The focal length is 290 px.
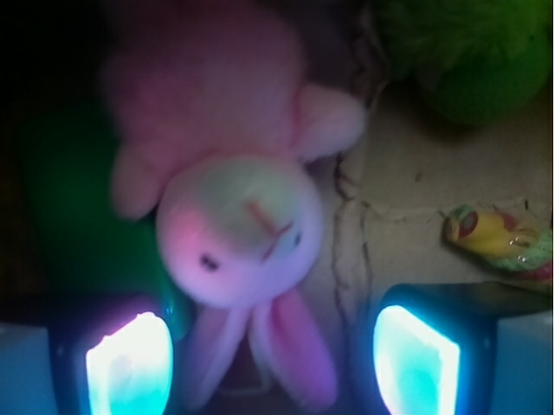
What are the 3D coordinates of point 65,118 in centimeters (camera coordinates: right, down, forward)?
(-7.7, -3.6, 10.6)

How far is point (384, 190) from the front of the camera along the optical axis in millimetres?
114

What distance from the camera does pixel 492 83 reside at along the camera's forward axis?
0.277ft

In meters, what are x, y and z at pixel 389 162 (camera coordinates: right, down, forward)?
(0.051, -0.020, 0.115)

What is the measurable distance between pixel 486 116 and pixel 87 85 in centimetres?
15.3

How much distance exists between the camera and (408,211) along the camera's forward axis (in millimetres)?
114

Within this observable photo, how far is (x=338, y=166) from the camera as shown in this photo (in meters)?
0.114

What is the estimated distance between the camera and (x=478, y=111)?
0.308 feet

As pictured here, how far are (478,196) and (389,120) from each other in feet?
0.162

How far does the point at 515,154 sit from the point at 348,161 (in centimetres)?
7.5

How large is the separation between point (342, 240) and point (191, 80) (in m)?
0.079

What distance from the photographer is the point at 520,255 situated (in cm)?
10.1

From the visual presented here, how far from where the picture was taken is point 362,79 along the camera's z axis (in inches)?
4.30

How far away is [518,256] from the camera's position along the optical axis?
0.332ft

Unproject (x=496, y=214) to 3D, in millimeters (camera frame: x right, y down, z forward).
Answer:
(90, 2, 104)

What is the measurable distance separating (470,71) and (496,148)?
0.159 ft

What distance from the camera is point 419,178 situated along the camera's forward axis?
0.375 ft

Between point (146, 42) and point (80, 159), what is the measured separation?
5.0 cm
